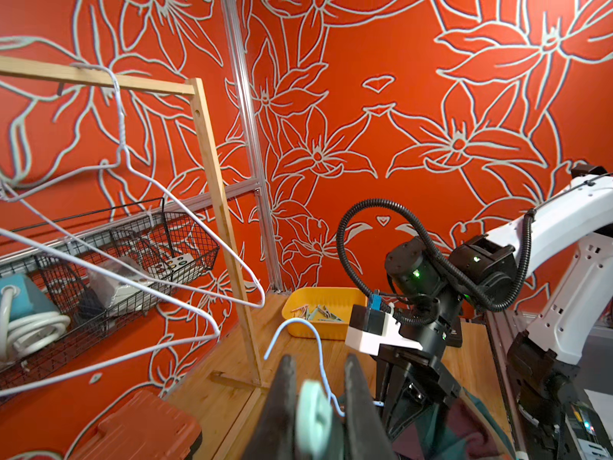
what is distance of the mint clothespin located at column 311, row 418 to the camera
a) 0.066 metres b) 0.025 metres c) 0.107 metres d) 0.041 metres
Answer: a) 0.066 metres
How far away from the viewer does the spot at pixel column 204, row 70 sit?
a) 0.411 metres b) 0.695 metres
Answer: b) 0.695 metres
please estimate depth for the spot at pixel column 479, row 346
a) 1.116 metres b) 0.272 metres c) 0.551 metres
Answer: c) 0.551 metres
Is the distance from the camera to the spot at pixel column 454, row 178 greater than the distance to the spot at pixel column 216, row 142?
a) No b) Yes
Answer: a) No
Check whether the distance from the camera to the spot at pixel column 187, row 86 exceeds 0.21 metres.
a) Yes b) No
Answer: a) Yes
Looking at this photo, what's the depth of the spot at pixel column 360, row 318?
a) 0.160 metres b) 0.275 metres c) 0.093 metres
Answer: b) 0.275 metres
